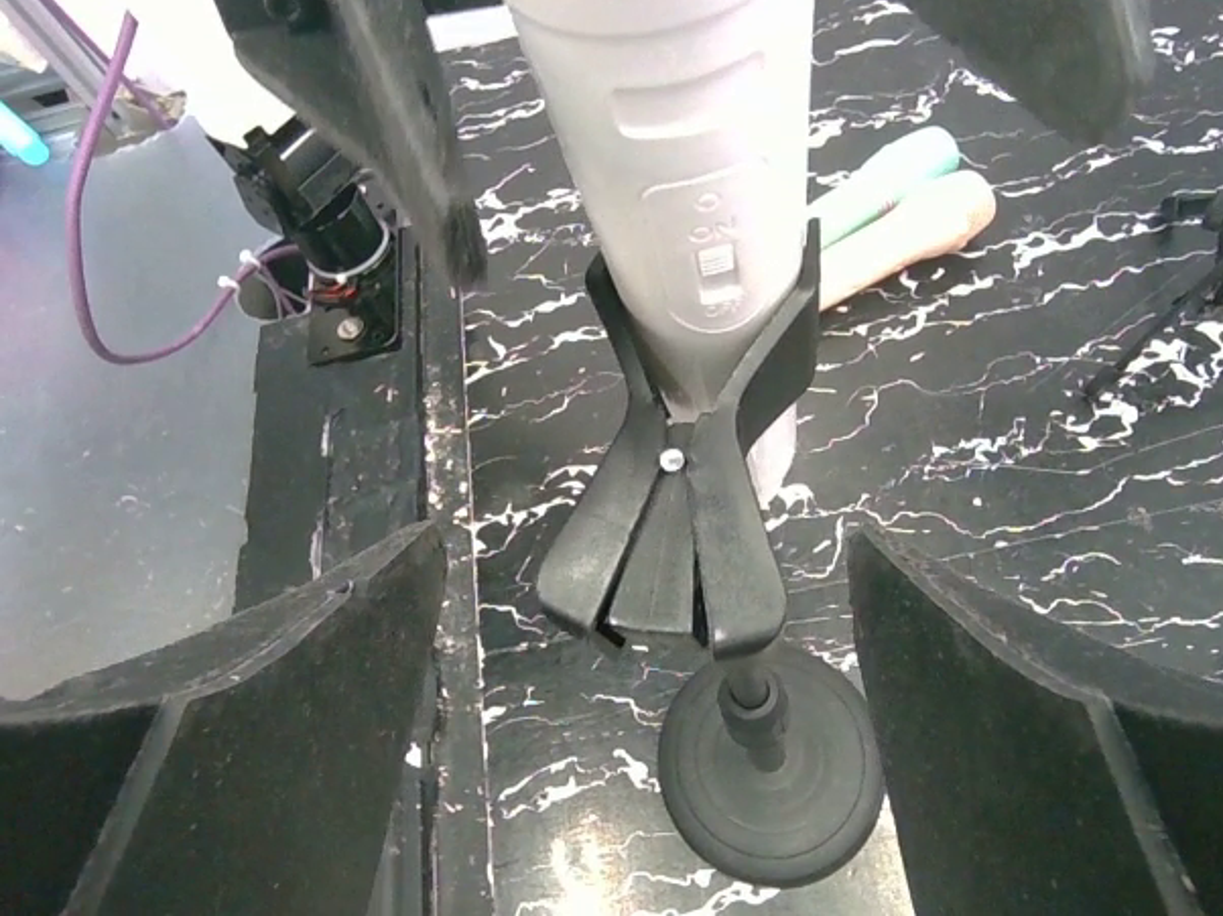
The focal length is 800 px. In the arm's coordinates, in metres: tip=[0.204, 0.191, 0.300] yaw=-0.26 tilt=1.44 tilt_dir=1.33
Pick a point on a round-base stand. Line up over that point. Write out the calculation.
Round-base stand: pixel (779, 823)
Where the gripper would land: (643, 542)
Error right in the image: about 0.018 m
Error up in the image: about -0.015 m
Image right, in the arm's axes = (cos(yaw), sin(yaw)) = (cos(-0.26), sin(-0.26)) = (0.966, -0.257)
Image up, in the arm's axes = (-sin(yaw), cos(yaw)) = (0.257, 0.966)
Move = error right * image right + error up * image up = 0.018 * (0.966, -0.257) + (-0.015) * (0.257, 0.966) = (0.014, -0.019) m
Target = tip + move = (0.204, 0.191) + (0.014, -0.019) = (0.218, 0.172) m
Length of the move = sqrt(0.014^2 + (-0.019)^2) = 0.024 m
Already lined up (within 0.02 m)? 0.024 >= 0.02, so no
